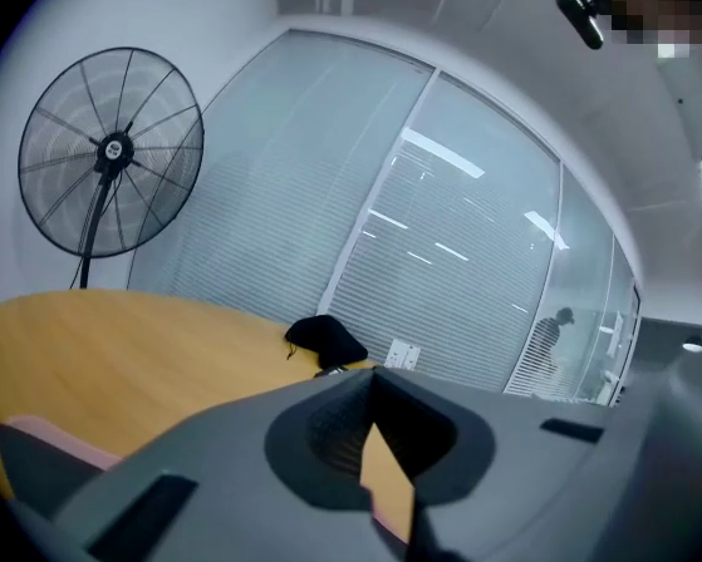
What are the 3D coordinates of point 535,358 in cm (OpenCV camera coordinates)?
(103.3, 45.0, 74.6)

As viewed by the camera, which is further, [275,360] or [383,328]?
[383,328]

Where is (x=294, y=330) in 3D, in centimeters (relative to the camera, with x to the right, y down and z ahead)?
(-16.3, 14.2, 53.0)

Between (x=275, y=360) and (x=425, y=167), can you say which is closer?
(x=275, y=360)

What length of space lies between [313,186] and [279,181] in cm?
14.1

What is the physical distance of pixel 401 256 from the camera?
71.0cm

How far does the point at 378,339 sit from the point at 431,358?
0.822 feet

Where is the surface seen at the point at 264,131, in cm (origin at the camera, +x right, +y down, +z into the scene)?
(-39.6, -65.6, 67.3)

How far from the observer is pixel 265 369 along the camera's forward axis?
0.34m

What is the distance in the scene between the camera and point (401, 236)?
2.322 ft

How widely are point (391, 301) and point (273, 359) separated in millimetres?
469

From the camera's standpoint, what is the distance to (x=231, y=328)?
1.434ft

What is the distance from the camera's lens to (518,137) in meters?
0.70

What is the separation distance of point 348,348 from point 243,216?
0.64 m

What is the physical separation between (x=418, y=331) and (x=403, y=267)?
0.879ft

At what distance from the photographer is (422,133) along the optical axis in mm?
691

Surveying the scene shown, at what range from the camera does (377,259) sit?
0.71 meters

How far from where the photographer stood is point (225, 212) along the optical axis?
2.239 feet

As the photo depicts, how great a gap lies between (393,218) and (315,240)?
31.1 centimetres

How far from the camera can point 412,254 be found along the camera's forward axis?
711mm

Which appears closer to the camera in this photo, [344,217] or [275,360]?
[275,360]
